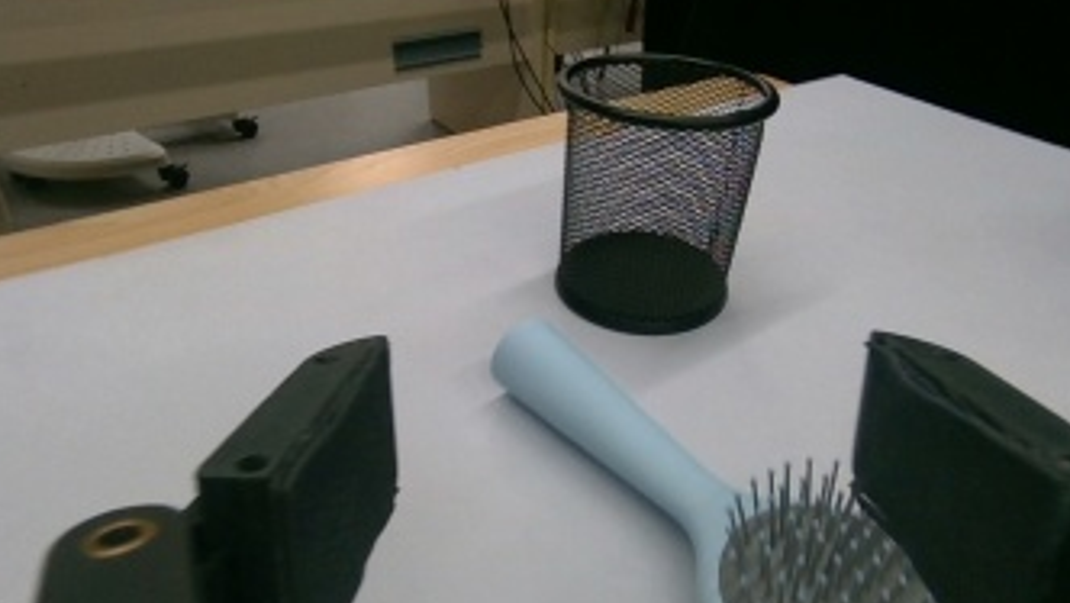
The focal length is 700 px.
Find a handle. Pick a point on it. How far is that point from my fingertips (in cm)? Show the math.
Where the fingertips would meet: at (615, 384), depth ≈ 11.4 cm
Handle: at (546, 375), depth ≈ 25.4 cm
Ahead = object depth − fingertip depth = 25.4 − 11.4 = 14.0 cm
Right of the fingertips ≈ -1.3 cm
Down from the fingertips ≈ 0.6 cm
Total distance = √(ahead² + right² + down²) = √(14.0² + (-1.3)² + 0.6²) = 14.1 cm
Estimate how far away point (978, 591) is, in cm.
7.8
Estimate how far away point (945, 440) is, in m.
0.081
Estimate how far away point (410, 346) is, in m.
0.300
